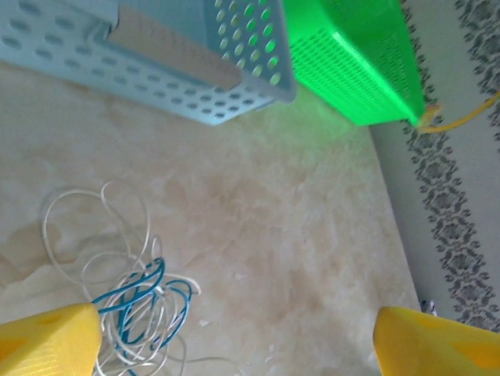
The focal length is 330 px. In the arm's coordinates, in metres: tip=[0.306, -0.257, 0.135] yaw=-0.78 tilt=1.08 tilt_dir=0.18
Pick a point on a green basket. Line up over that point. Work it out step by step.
Green basket: at (353, 57)
Where the gripper would land: (65, 320)
Offset right in the image ≈ 0.209 m
Offset up in the image ≈ 0.265 m
Image right, in the arm's axes = (cos(yaw), sin(yaw)) = (cos(-0.78), sin(-0.78)) = (0.711, -0.703)
Image up, in the arm's axes = (-sin(yaw), cos(yaw)) = (0.703, 0.711)
Move = offset right * image right + offset up * image up = 0.209 * (0.711, -0.703) + 0.265 * (0.703, 0.711) = (0.335, 0.041) m
Goal = tip + move = (0.306, -0.257) + (0.335, 0.041) = (0.641, -0.216) m
Length of the move = sqrt(0.335^2 + 0.041^2) = 0.337 m
Lined up before the move (within 0.02 m)? 0.337 >= 0.02, so no
